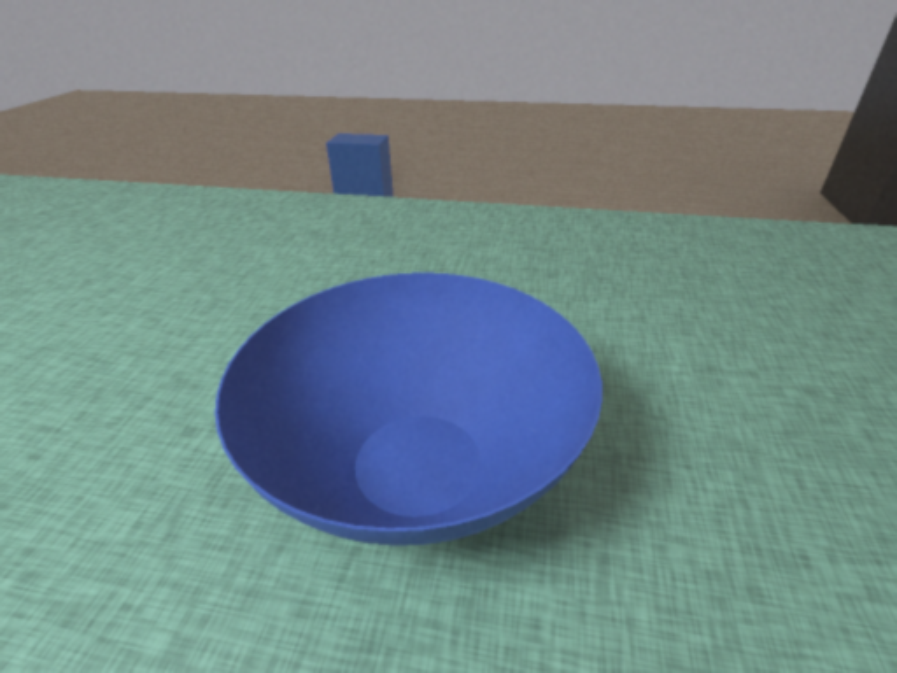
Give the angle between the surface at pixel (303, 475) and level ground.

47°.

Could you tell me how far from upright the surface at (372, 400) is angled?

47°.

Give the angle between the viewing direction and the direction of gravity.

53°.

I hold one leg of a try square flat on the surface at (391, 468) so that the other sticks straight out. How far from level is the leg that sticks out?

90°.

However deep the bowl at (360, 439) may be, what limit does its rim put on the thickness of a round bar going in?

17.6 centimeters.

